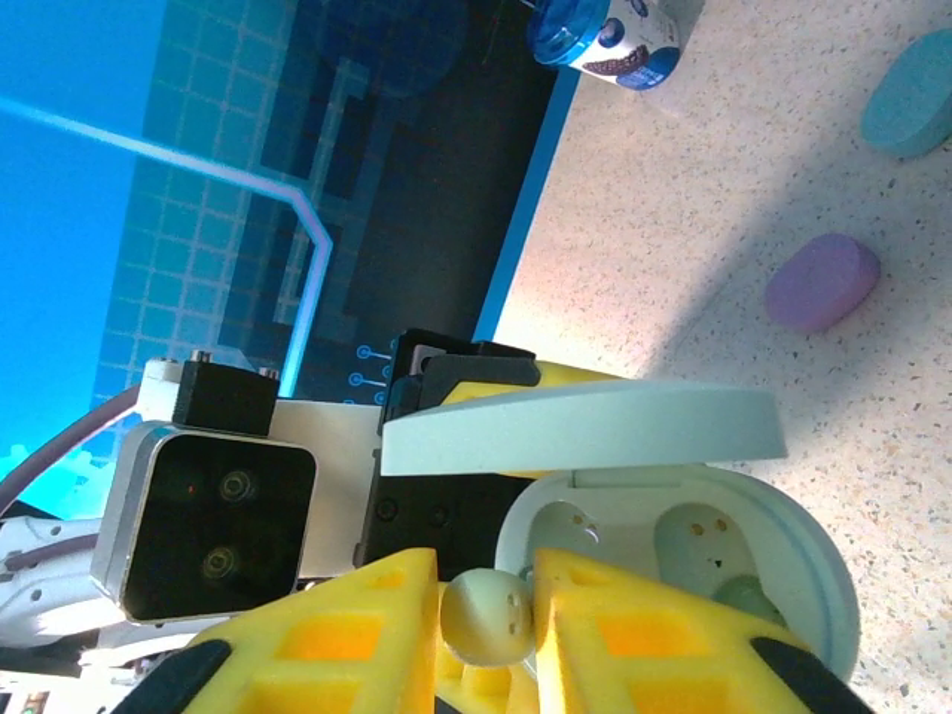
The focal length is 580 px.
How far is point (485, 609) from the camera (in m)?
0.084
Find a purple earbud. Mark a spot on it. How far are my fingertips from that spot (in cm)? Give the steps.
Where the fingertips would meet: at (486, 579), depth ≈ 9.3 cm
Purple earbud: at (821, 283), depth ≈ 31.4 cm
Forward = object depth − fingertip depth = 31.4 − 9.3 = 22.1 cm
Right of the fingertips ≈ 18.6 cm
Down from the fingertips ≈ -7.8 cm
Distance = √(forward² + right² + down²) = √(22.1² + 18.6² + (-7.8)²) = 29.9 cm
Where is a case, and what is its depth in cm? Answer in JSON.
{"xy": [811, 558], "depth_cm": 7.6}
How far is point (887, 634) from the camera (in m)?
0.275
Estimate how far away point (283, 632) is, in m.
0.066
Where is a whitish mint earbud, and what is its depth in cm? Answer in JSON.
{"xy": [485, 616], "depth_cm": 8.4}
